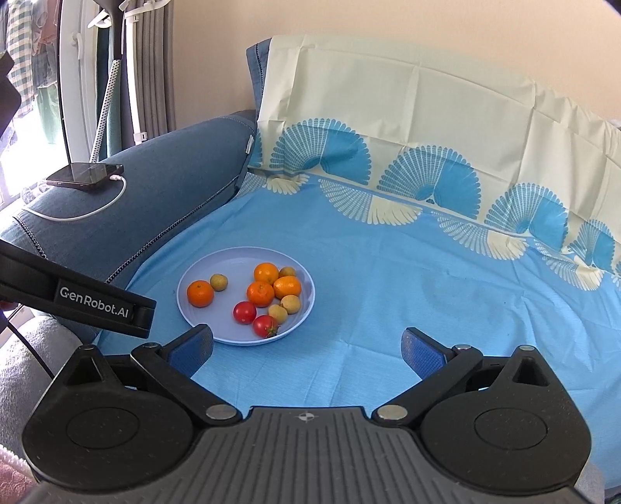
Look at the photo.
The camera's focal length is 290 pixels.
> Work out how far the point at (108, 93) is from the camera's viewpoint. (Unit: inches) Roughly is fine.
approx. 22 in
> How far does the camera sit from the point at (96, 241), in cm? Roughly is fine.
approx. 32 cm
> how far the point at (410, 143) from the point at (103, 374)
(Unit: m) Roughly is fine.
approx. 0.70 m
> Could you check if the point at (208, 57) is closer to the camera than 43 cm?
nope
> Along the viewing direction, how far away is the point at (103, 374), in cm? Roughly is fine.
approx. 6 cm
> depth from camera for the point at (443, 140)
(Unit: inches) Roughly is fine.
approx. 23 in
